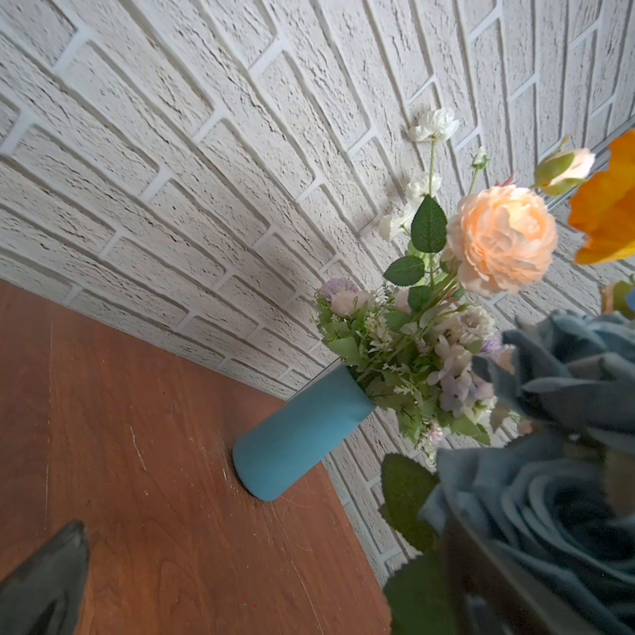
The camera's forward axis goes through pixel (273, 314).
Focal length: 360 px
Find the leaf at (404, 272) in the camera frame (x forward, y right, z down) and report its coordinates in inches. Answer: (14.5, 5.6, -2.2)
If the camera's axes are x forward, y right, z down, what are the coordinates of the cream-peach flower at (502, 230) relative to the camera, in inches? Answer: (9.9, 6.6, -2.6)
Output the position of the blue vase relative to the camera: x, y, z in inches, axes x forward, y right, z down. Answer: (19.6, 0.6, 6.3)
